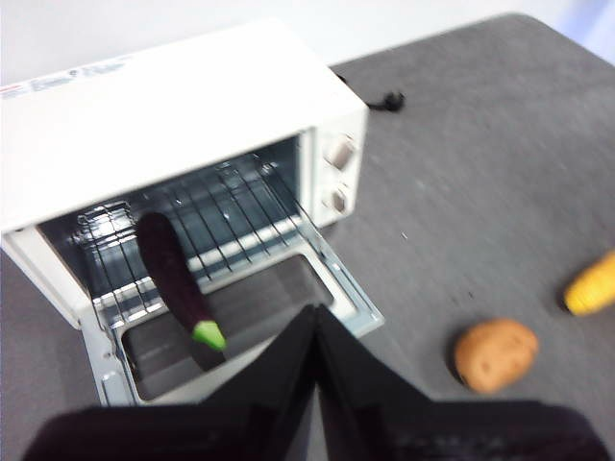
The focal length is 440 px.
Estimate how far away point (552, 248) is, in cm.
60.4
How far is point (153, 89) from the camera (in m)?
0.474
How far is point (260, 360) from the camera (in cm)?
9.5
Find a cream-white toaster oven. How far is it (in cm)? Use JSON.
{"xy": [225, 132], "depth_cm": 43.0}
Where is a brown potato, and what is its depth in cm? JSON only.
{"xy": [496, 351], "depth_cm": 45.2}
